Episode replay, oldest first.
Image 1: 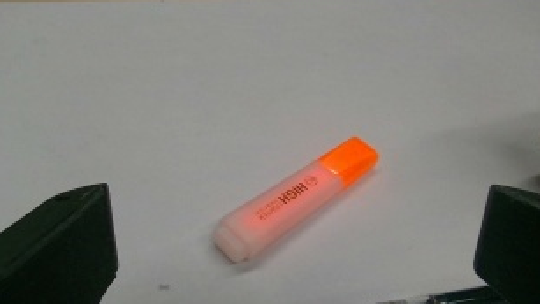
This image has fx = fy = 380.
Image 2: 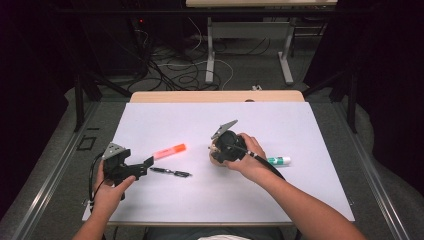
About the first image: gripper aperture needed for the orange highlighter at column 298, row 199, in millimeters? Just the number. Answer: 23
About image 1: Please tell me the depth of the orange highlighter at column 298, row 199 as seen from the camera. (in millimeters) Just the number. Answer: 204
